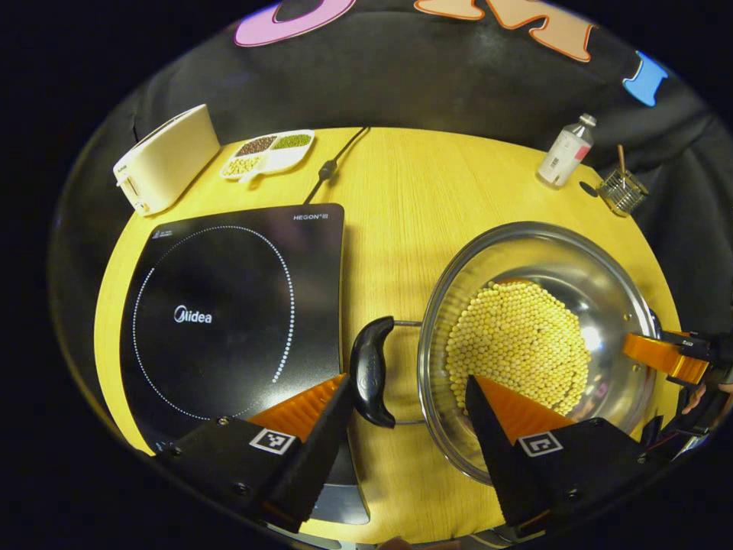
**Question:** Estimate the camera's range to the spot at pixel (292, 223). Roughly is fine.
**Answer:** ~21 centimetres

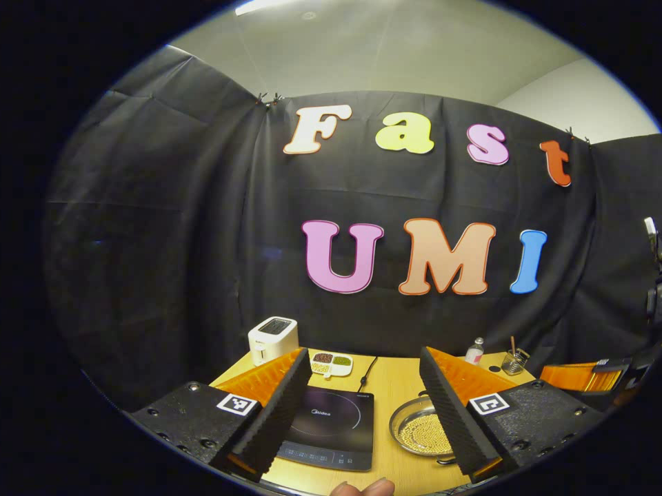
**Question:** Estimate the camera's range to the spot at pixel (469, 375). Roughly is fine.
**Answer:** ~8 centimetres

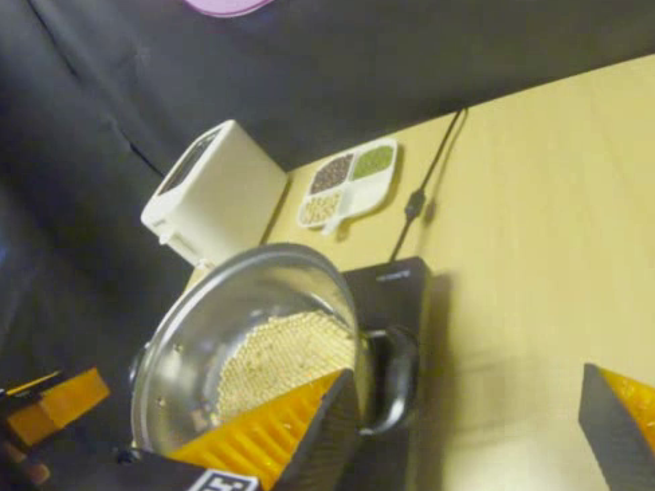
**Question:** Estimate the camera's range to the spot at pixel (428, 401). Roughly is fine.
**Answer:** ~34 centimetres

